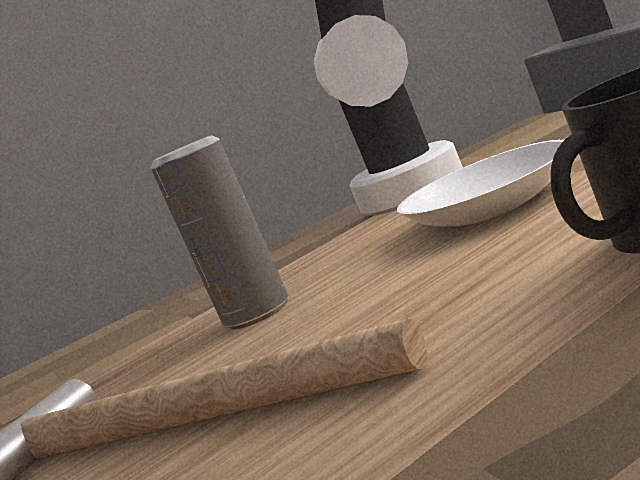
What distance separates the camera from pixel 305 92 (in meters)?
4.004

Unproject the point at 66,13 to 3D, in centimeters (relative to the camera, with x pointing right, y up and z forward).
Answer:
(-106.1, 94.8, 399.5)

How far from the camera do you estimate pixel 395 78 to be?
0.853 m

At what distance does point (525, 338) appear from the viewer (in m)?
0.442

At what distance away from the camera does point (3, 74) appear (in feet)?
13.343

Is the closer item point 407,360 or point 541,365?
point 541,365

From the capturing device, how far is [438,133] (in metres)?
4.006

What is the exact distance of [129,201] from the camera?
4.153m

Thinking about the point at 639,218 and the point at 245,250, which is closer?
the point at 639,218

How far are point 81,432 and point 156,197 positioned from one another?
3.654 metres

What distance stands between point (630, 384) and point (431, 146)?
0.576m

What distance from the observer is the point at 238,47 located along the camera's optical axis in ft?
13.061

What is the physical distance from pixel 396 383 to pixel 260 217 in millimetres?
3692

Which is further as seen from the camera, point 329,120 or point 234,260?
point 329,120

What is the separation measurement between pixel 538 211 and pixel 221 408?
27.6 centimetres

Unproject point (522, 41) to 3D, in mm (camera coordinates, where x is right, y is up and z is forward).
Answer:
(828, 812, 3904)

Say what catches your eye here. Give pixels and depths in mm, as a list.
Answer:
- bowl (480, 183): 770 mm
- mug (603, 161): 481 mm

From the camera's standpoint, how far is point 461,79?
12.967ft
